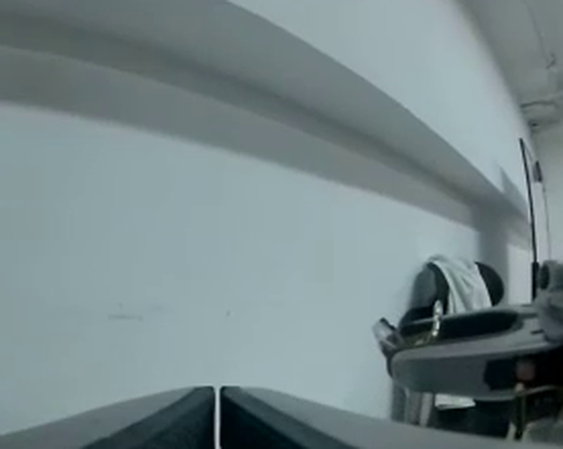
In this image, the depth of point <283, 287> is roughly 61.2 cm.
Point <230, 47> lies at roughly 49.0 cm from the camera.
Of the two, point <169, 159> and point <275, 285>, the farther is point <275, 285>.
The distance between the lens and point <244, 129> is 59.4 cm.
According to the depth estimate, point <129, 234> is 41.7 cm from the camera.
